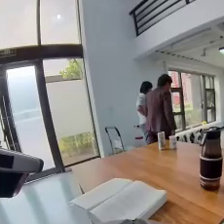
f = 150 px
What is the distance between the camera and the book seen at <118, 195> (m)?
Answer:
0.502 metres.
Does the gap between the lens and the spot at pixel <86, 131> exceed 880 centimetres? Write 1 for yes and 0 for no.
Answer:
0
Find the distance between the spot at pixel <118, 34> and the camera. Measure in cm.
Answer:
364.4 centimetres.
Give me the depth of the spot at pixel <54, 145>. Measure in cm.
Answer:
311.8 centimetres.
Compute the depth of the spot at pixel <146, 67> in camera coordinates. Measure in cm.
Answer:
396.8 centimetres.
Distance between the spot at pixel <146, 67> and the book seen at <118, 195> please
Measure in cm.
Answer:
389.1 centimetres.
